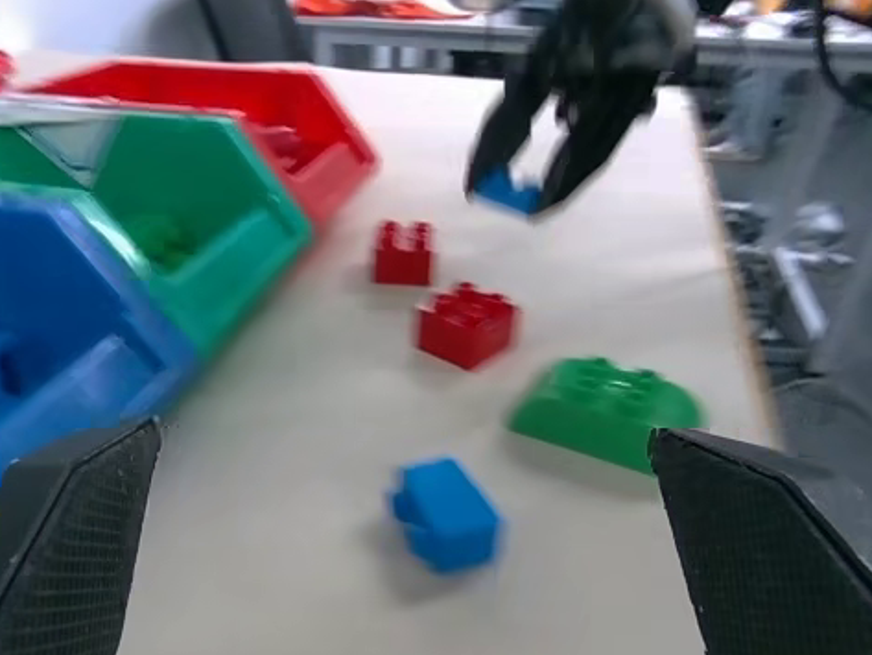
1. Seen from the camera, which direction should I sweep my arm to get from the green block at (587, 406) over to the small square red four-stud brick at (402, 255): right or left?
left
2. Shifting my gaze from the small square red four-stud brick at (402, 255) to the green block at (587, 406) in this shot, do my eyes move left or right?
right
